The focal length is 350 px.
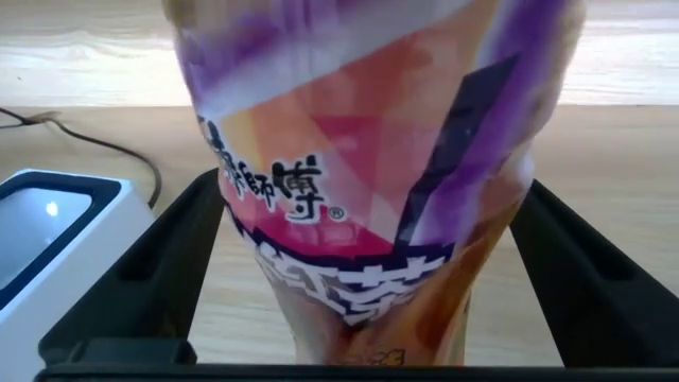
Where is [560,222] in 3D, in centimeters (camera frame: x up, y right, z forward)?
(-0.7, 6.0, 9.2)

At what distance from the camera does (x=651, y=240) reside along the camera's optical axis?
0.744ft

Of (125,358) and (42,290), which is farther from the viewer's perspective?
(42,290)

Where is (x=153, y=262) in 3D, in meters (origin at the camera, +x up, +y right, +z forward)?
(-0.016, -0.043, 0.082)

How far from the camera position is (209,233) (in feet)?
0.344

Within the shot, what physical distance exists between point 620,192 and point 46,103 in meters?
0.733

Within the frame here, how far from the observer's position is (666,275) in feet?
0.676

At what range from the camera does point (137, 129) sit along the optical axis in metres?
0.431

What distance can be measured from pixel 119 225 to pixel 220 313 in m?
0.076

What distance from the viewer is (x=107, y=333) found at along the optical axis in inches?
2.50

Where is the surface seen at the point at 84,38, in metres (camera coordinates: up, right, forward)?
(0.210, -0.335, 0.457)

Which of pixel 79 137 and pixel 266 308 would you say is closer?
pixel 266 308

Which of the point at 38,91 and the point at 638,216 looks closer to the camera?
the point at 638,216

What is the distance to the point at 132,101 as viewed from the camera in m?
0.497

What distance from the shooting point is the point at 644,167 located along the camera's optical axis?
0.287 metres

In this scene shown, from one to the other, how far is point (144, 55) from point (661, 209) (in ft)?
1.841

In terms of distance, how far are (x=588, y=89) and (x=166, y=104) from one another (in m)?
0.526

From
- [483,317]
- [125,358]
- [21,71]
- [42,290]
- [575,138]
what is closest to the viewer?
[125,358]

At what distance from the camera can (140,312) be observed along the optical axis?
6.8 cm

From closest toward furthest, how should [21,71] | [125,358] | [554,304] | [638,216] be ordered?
[125,358] → [554,304] → [638,216] → [21,71]

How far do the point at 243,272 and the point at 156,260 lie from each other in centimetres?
15.5

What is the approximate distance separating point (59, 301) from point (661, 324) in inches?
8.58

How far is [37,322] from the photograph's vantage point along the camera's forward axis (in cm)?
15.5
